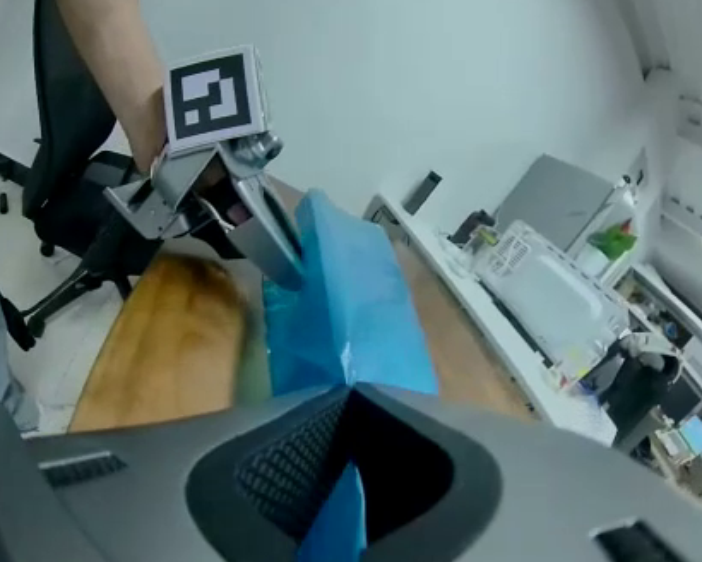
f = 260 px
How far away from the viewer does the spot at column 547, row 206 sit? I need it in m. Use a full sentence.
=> Along the camera's viewing axis, the spot at column 547, row 206 is 1.083 m out.
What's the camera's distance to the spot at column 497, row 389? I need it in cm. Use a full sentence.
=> Seen from the camera, the spot at column 497, row 389 lies at a depth of 40.1 cm.
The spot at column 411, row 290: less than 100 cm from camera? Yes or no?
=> yes
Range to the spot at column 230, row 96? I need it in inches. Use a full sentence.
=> The distance between the lens and the spot at column 230, row 96 is 5.0 in.
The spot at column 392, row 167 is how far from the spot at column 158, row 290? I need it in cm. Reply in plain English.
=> Straight-line distance, the spot at column 158, row 290 to the spot at column 392, row 167: 111.1 cm.
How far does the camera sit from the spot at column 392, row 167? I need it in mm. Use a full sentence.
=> In this image, the depth of the spot at column 392, row 167 is roughly 1100 mm.
